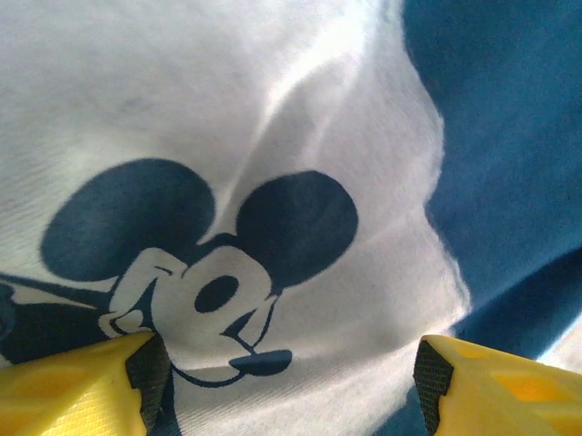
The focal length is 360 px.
* **farthest of the spot at pixel (424,343) and the spot at pixel (126,84):** spot at pixel (424,343)
* **the spot at pixel (85,142) observed depth (cm):** 7
* **the spot at pixel (93,330) to the spot at pixel (126,84) dist (cm):** 5
* **depth gap the spot at pixel (279,242) vs the spot at pixel (226,40) (cm):** 2
* **the spot at pixel (93,330) depth (from camera) (cm):** 8
* **the spot at pixel (122,89) depth (from camera) (cm):** 7
